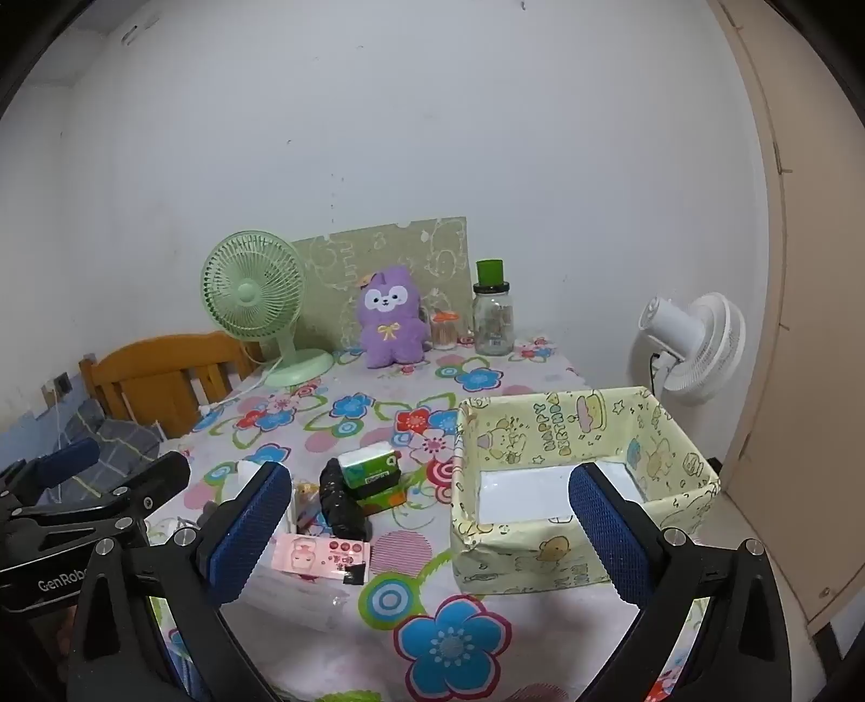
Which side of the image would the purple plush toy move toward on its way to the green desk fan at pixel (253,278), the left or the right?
left
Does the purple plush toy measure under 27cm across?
Yes
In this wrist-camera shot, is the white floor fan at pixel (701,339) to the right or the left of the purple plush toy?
right
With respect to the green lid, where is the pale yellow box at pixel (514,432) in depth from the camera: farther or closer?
closer
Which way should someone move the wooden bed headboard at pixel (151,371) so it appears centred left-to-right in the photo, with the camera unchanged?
right
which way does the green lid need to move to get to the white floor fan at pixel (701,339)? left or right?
right
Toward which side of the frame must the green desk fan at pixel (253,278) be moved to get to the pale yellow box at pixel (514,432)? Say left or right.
right
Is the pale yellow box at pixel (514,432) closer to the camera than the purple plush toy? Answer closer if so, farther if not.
closer
